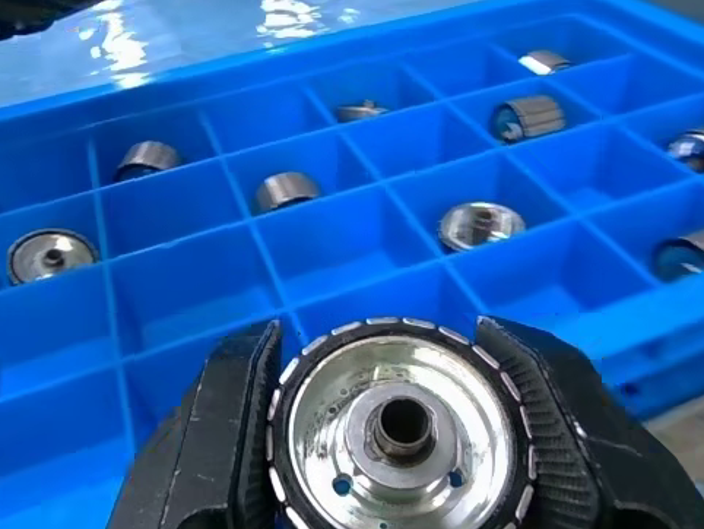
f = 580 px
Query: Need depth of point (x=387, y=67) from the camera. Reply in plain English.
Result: From where the picture was taken, point (x=387, y=67) is about 29.3 centimeters away.
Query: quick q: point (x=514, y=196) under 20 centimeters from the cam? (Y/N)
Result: N
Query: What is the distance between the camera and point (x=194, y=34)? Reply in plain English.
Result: The depth of point (x=194, y=34) is 43.7 centimeters.
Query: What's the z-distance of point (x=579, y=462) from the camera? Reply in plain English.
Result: In this image, the depth of point (x=579, y=462) is roughly 6.4 centimeters.
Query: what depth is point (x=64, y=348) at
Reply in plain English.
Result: As far as I can tell, point (x=64, y=348) is 20.1 centimeters from the camera.
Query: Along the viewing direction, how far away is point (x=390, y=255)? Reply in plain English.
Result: Point (x=390, y=255) sits 23.4 centimeters from the camera.
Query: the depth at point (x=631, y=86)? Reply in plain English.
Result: The z-distance from the camera to point (x=631, y=86) is 29.7 centimeters.
